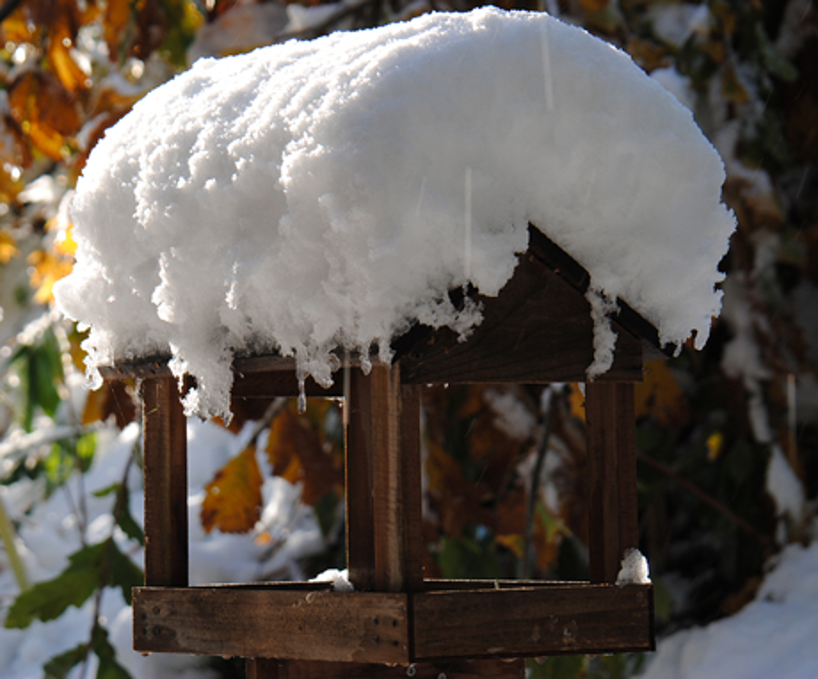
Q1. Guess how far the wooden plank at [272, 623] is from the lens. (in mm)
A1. Close to 989 mm.

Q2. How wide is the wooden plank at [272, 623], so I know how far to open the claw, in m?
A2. It measures about 0.042 m.

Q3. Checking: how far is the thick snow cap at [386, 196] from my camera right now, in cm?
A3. It's roughly 88.9 cm from the lens.

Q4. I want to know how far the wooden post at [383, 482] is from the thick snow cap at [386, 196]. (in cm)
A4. About 17.7 cm, straight-line.

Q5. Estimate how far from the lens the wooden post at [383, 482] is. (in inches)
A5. Close to 36.6 in.

